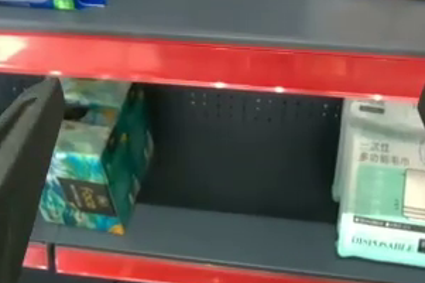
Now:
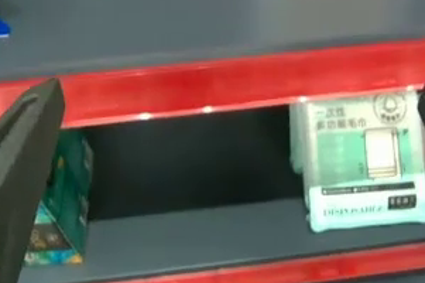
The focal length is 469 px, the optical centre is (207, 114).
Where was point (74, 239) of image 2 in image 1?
[121, 210]
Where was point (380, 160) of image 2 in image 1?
[417, 201]
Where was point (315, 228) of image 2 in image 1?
[341, 253]
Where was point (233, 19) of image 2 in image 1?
[281, 19]
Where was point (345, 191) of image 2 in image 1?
[376, 224]
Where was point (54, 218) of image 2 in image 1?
[107, 182]
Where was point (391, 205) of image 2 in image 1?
[422, 248]
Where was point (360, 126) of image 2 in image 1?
[402, 165]
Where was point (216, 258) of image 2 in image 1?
[242, 258]
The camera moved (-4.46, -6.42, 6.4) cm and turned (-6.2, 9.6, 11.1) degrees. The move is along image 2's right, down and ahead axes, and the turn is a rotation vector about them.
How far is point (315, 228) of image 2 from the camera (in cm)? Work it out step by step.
In image 1: (341, 253)
Lens distortion: small
With the camera's turn undone = (341, 253) rotated by (6.2, -9.6, -11.1) degrees = (275, 176)
Shift in y = 176 - 228 = -52 px
Pixels from centre = 176 - 114 = 62 px
Depth = (focal length * move down - pixels from centre * move ahead) / shift = (469 * (-6.42) - 62 * 6.4) / (-52) = (-3010.98 - 396.8) / (-52) = -3407.78 / (-52) = 65.5 cm
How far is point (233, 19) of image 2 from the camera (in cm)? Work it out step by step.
In image 1: (281, 19)
Lens distortion: small
With the camera's turn undone = (281, 19) rotated by (6.2, -9.6, -11.1) degrees = (178, -39)
Shift in y = -39 - 19 = -58 px
Pixels from centre = -39 - 114 = -153 px
Depth = (focal length * move down - pixels from centre * move ahead) / shift = (469 * (-6.42) - (-153) * 6.4) / (-58) = (-3010.98 - (-979.2)) / (-58) = -2031.78 / (-58) = 35.0 cm
